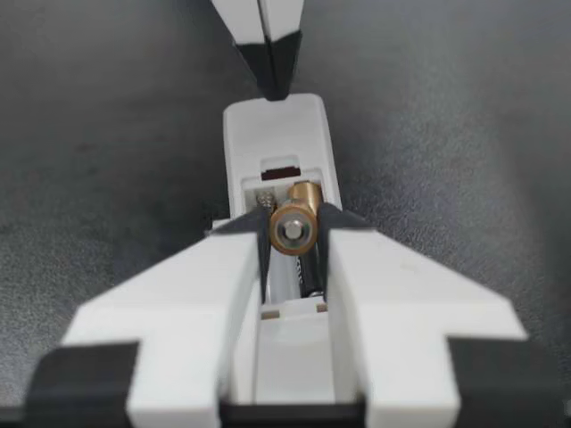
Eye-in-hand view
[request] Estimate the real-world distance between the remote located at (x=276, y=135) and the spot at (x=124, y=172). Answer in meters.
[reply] Approximately 0.078 meters.
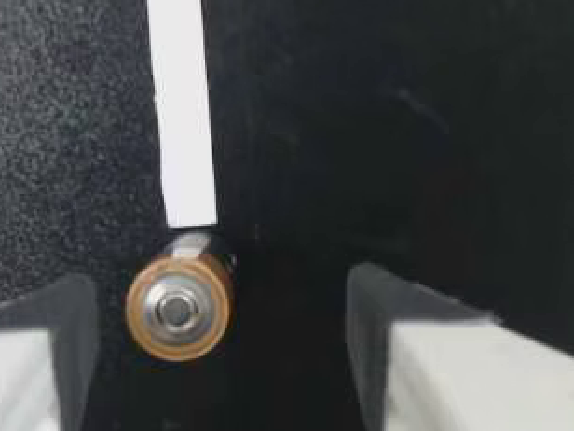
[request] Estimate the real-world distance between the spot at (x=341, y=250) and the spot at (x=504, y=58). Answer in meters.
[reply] Approximately 0.042 meters.
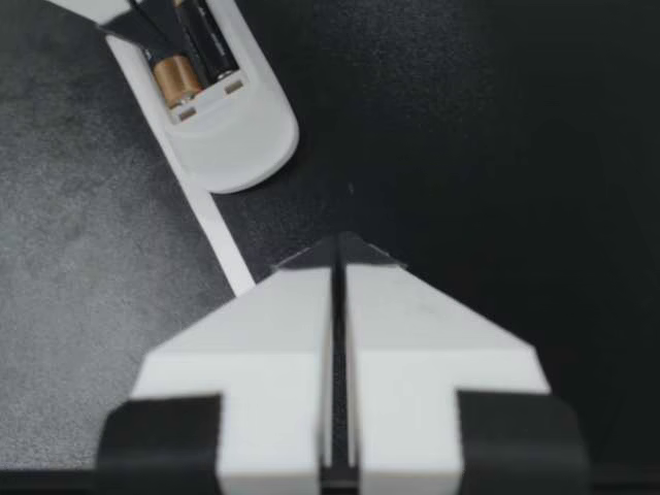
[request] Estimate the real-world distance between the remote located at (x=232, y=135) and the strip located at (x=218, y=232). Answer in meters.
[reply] Approximately 0.042 meters.
